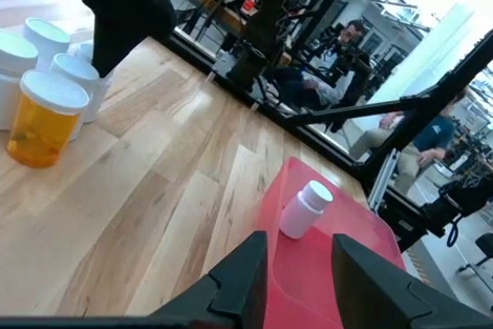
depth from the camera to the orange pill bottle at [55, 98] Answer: Approximately 25.0 cm
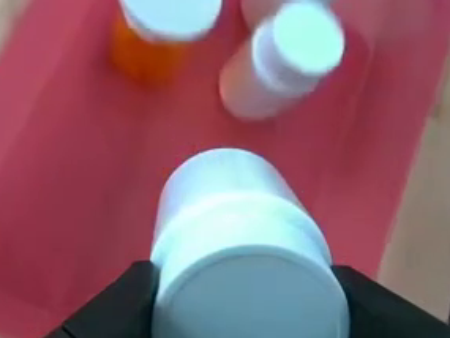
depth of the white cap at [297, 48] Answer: Approximately 23.5 cm
